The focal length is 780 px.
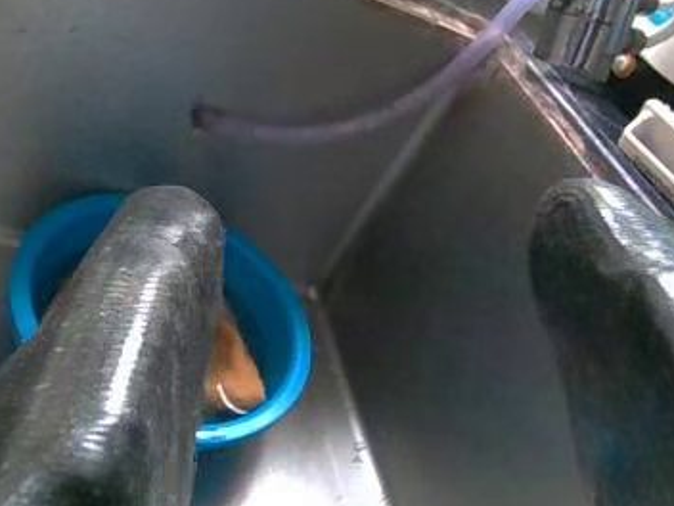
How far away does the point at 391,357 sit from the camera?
18.33 inches

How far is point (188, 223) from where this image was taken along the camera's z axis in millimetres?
90

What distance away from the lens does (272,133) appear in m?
0.44

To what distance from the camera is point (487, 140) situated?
418 millimetres

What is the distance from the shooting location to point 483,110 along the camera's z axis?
16.62 inches

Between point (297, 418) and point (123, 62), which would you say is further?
point (297, 418)

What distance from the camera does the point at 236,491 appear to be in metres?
0.41

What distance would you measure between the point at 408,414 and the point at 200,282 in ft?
1.24

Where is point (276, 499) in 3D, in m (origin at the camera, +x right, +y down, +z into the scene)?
(-0.033, 0.130, 0.422)

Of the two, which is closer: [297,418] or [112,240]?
[112,240]

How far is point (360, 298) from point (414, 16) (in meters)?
0.18

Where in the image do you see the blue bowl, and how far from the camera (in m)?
(259, 342), 0.453 m

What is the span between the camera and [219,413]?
40.7cm

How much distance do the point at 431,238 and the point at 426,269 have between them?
0.71 inches

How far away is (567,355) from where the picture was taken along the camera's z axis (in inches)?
3.61

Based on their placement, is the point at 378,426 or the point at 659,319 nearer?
the point at 659,319

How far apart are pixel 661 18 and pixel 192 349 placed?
303 mm

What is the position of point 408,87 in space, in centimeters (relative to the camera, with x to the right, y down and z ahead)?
(4.0, -9.5, 43.7)
